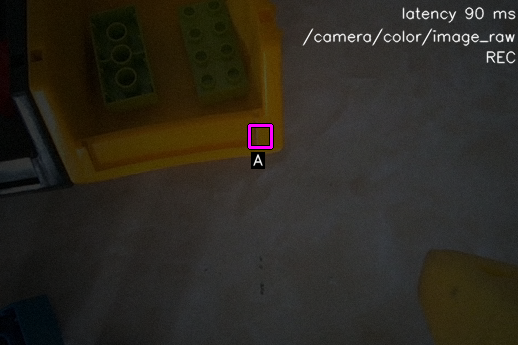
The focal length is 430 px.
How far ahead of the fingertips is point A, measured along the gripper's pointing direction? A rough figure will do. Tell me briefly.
135 mm or so.

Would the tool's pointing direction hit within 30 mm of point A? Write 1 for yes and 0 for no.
0

